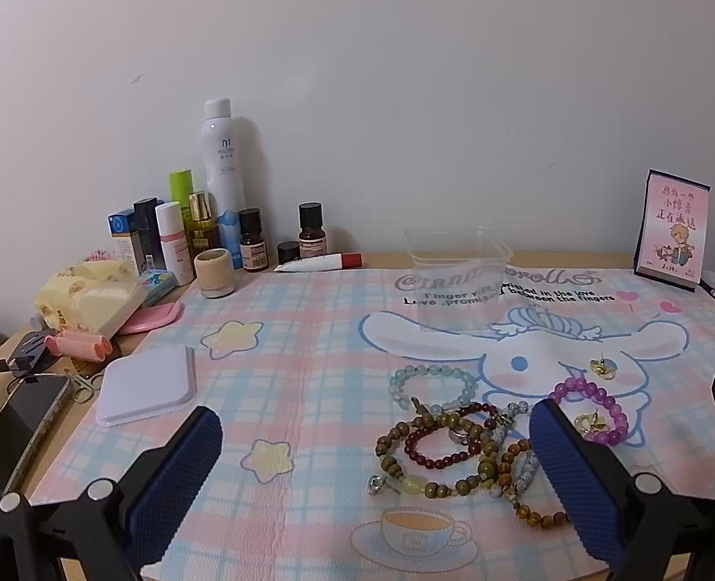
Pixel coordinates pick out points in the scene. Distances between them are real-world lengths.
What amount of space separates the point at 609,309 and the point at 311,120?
0.46 meters

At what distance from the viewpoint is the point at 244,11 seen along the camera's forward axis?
0.42 m

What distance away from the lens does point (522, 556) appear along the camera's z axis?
0.14 meters

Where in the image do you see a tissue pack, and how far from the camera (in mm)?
(87, 296), 342 mm

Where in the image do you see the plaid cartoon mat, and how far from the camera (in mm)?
(308, 383), 285 mm

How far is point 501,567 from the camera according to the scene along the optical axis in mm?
140

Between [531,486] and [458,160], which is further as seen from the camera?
[458,160]

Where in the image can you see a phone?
(10,439)

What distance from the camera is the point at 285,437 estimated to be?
23.5 cm

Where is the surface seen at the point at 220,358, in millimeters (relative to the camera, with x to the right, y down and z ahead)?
(-123, 60, 320)

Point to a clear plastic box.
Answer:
(456,276)

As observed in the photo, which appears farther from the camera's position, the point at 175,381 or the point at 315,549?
the point at 175,381

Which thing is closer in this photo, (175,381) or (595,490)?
(595,490)

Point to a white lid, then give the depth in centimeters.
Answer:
(145,386), 27.4 centimeters

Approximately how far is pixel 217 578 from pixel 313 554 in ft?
0.17

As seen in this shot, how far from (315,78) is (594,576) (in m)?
0.59

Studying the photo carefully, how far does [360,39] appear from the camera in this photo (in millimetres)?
446

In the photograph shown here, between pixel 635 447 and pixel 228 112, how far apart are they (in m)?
0.57

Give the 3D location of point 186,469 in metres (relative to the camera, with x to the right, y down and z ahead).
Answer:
(-0.044, 0.044, 0.080)

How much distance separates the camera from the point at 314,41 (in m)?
0.45

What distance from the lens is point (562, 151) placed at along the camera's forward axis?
1.630ft

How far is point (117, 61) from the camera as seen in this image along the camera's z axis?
43.6 cm
